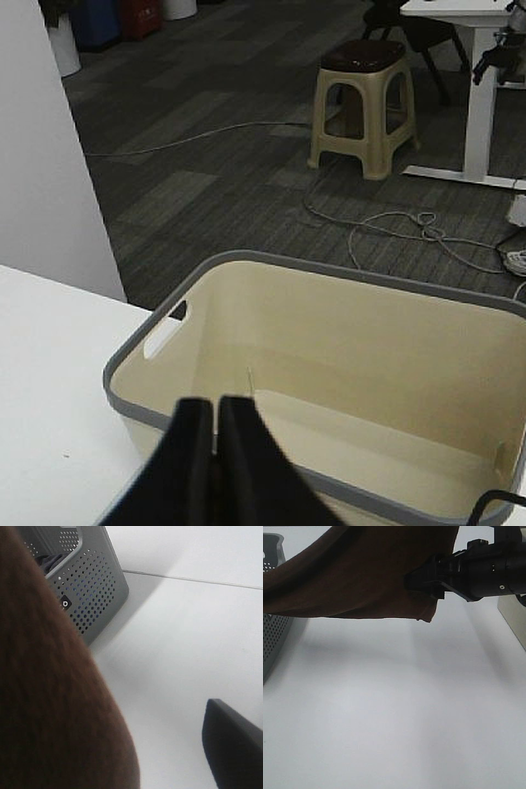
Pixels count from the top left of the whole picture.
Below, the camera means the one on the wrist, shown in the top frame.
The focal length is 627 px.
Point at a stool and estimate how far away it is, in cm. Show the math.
Pixel: (362, 104)
Edge pixels: (362, 172), (372, 39)
Apparent size = sqrt((372 - 362)**2 + (172 - 39)**2) = 133 px
Physical size ~ 56.8 cm
Distance = focal length * physical size / apparent size = 627 * 56.8 / 133 = 267.8 cm
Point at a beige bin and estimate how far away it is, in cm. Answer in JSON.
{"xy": [380, 344], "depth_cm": 68.5}
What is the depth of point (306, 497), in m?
0.083
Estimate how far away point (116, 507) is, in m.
0.080
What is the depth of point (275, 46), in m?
4.511
